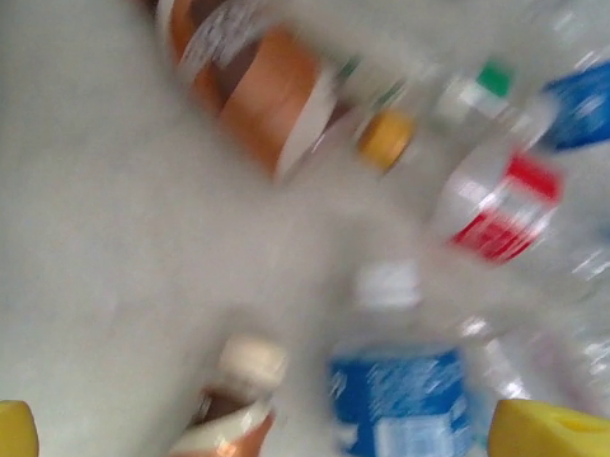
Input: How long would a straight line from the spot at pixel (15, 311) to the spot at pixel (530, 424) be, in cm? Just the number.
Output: 22.9
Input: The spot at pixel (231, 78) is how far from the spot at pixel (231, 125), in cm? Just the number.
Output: 2.2
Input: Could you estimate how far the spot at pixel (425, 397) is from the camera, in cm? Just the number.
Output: 21.6
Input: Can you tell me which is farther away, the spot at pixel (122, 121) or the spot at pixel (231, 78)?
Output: spot at pixel (122, 121)
